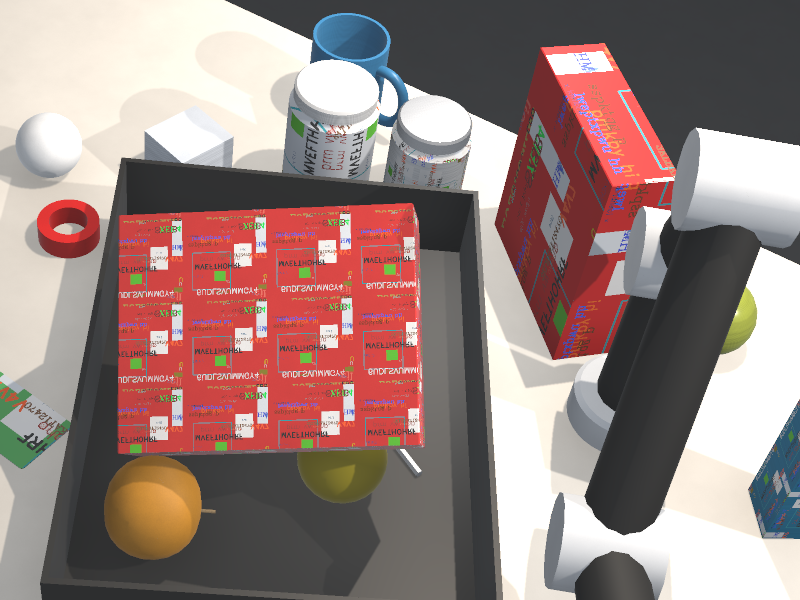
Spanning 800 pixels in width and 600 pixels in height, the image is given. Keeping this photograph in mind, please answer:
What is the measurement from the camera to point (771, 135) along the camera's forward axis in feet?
8.489

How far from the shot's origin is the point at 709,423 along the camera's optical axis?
1.138m

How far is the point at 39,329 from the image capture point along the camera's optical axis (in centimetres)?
111.0

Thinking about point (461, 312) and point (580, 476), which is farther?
point (461, 312)

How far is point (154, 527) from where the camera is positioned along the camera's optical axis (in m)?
0.935

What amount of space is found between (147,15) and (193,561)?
0.634m

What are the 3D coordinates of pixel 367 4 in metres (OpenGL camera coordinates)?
(-0.063, 0.575, -2.690)

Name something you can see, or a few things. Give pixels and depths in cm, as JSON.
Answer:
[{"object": "jar", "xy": [429, 143], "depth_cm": 117.7}]

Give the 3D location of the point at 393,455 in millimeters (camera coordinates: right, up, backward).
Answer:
(-5, -120, -1071)

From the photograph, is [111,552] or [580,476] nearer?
[111,552]

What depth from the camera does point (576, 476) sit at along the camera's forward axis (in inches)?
42.69

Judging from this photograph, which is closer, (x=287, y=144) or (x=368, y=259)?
(x=368, y=259)

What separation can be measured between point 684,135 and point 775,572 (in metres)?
1.606

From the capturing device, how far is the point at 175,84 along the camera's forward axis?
1330 mm

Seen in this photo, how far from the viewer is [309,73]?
3.843ft

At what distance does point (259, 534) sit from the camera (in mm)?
1008

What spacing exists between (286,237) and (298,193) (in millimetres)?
232

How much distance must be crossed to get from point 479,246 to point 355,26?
28.9cm
